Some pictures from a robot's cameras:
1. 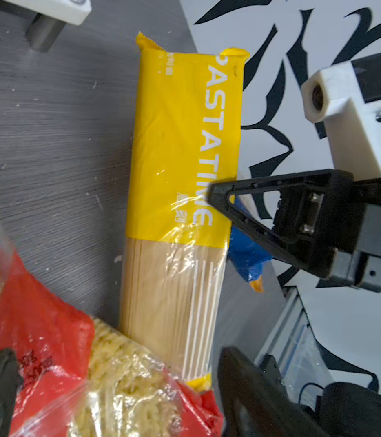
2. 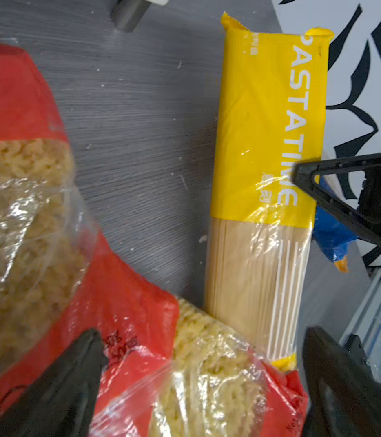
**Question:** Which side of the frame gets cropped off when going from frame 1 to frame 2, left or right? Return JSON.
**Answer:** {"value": "right"}

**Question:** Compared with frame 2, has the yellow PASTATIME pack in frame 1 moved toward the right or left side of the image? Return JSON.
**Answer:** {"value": "left"}

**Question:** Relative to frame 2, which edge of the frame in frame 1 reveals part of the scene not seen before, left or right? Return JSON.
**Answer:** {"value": "right"}

